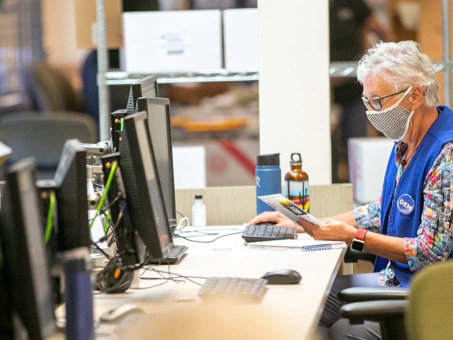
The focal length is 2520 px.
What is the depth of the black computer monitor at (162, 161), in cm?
769.7
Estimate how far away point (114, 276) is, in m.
7.238
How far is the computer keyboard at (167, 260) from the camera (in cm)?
755.8
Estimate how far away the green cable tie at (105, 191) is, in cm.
718.3
